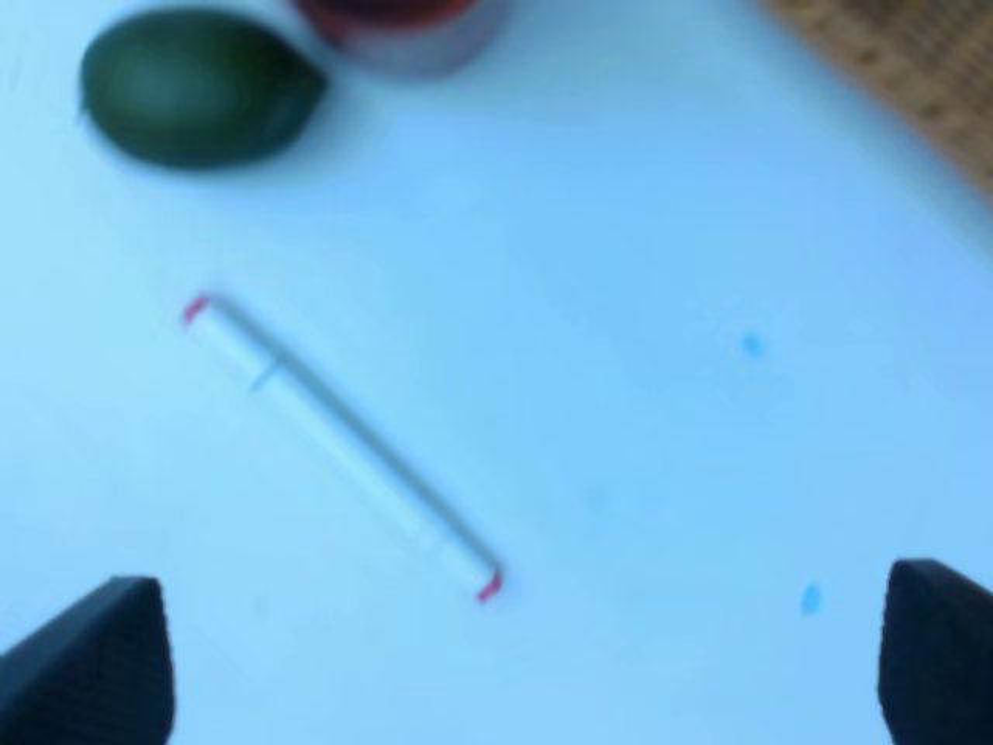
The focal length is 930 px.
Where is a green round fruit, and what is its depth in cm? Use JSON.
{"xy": [204, 87], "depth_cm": 29.1}
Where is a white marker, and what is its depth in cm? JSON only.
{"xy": [343, 447], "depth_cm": 34.5}
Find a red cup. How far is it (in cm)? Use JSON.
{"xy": [396, 24], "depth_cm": 27.3}
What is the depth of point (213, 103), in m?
0.293
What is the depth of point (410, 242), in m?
0.340
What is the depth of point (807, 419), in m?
0.355
